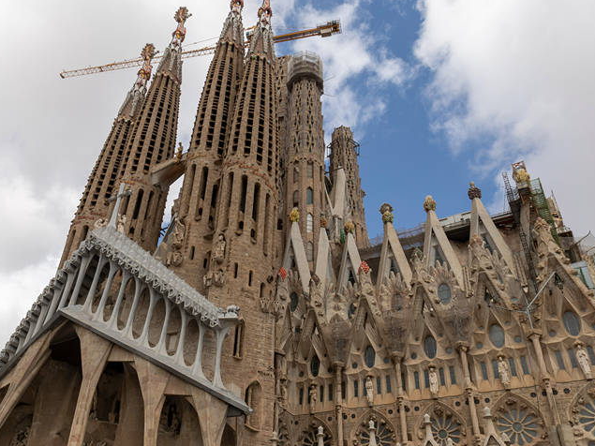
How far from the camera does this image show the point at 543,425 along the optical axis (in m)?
23.2

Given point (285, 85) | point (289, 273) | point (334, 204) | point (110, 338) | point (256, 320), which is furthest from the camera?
point (285, 85)

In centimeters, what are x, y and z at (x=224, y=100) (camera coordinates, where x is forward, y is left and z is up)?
(4036, 537, 885)

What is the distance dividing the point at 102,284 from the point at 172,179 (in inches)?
623

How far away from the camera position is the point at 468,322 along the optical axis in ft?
87.3

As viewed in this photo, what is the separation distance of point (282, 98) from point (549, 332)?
3403cm

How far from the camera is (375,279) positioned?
1470 inches

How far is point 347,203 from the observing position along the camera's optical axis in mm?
50753

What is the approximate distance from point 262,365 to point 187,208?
37.9 feet

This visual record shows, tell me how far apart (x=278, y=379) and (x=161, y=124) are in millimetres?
25537

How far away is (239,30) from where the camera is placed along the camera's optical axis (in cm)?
4768

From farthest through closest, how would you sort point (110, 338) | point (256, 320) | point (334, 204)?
point (334, 204) → point (256, 320) → point (110, 338)

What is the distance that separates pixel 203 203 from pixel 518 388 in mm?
19915

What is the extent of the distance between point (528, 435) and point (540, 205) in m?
15.5

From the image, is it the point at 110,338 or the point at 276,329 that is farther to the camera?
the point at 276,329

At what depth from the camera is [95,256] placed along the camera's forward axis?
24.8m

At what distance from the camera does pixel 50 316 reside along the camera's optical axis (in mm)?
24071

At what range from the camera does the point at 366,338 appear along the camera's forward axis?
29.0 metres

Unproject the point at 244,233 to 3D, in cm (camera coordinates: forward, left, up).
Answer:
(3114, 305, -61)

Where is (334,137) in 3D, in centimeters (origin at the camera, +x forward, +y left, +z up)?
(5830, -378, 889)

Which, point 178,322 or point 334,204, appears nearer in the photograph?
point 178,322

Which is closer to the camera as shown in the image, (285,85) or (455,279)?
(455,279)

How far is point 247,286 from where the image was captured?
2918cm
